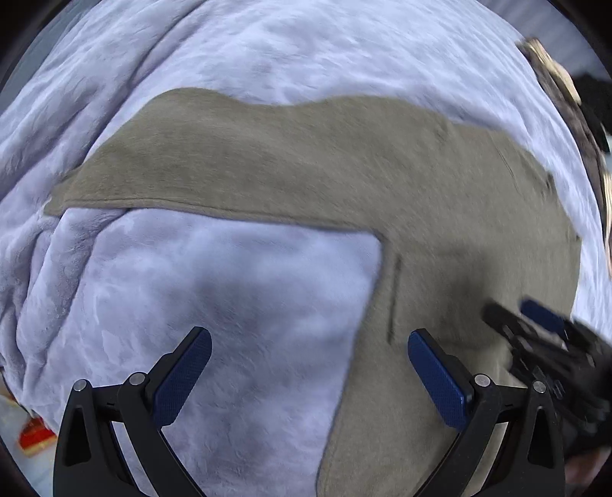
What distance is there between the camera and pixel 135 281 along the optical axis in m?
0.165

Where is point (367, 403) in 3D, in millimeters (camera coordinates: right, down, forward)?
(52, 126, 175)

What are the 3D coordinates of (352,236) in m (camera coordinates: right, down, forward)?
(0.036, -0.018, 0.184)

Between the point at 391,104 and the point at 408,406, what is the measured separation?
299mm

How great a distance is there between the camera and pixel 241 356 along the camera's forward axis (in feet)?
0.566

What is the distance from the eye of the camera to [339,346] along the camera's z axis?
0.596 feet

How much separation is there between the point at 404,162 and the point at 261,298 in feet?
0.568

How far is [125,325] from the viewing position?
6.26 inches

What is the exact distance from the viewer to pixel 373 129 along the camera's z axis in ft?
0.616

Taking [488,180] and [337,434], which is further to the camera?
[488,180]

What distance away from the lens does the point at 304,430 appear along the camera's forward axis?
170mm

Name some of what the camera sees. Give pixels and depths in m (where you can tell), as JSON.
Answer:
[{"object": "bed", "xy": [268, 54]}, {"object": "crumpled lavender plush blanket", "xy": [237, 298], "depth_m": 0.174}]

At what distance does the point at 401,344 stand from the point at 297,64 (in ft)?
1.017

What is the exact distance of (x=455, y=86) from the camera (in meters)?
0.204

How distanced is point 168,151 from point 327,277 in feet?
0.535

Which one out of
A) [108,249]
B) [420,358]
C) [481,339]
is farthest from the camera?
[481,339]

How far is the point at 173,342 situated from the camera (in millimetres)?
165

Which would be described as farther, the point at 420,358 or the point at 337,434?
the point at 337,434
